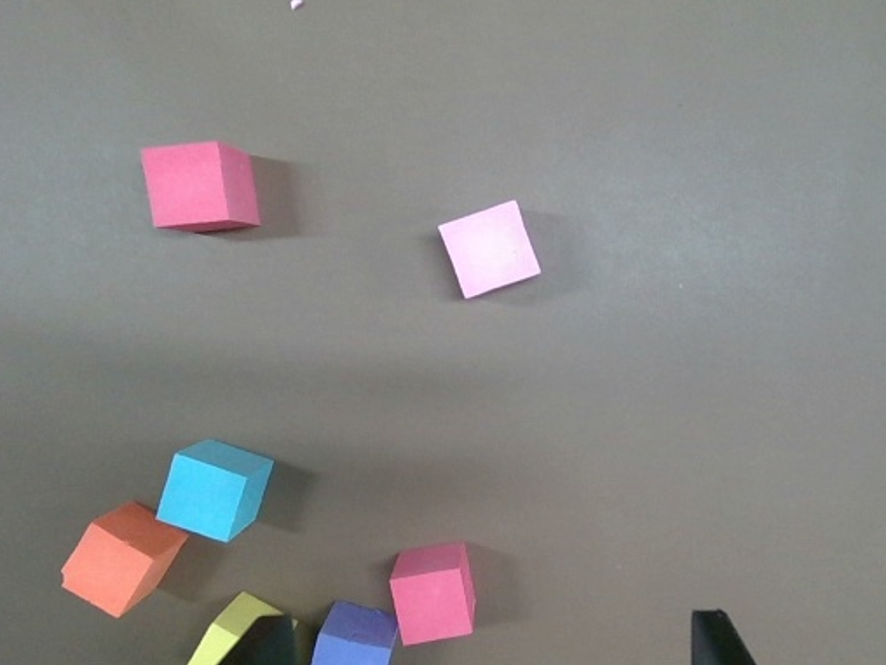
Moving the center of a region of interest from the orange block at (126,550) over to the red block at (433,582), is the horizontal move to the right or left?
Right.
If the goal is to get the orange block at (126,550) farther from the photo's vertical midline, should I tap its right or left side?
Right.
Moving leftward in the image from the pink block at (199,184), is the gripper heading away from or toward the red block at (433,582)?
Away from.
